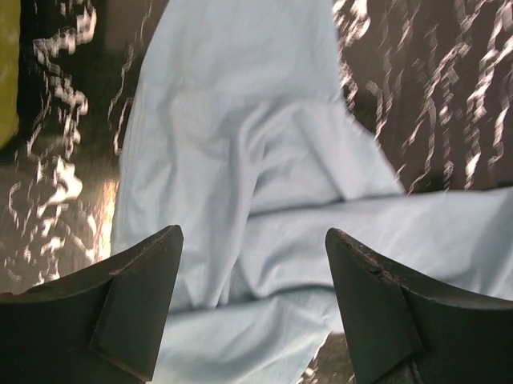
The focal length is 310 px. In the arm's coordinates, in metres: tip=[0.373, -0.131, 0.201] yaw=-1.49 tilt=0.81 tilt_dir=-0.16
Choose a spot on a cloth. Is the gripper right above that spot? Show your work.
Cloth: at (241, 144)
Spot straight below the gripper: (211, 198)
Error right in the image: about 0.032 m
Error up in the image: about 0.058 m
Image right, in the arm's axes = (cos(yaw), sin(yaw)) = (cos(-1.49), sin(-1.49)) = (0.081, -0.997)
Image up, in the arm's axes = (-sin(yaw), cos(yaw)) = (0.997, 0.081)
Move = error right * image right + error up * image up = 0.032 * (0.081, -0.997) + 0.058 * (0.997, 0.081) = (0.060, -0.027) m
New position = tip + move = (0.373, -0.131) + (0.060, -0.027) = (0.433, -0.158) m
Distance to move = sqrt(0.060^2 + (-0.027)^2) = 0.066 m
Lined up (within 0.02 m)? 0.066 >= 0.02, so no
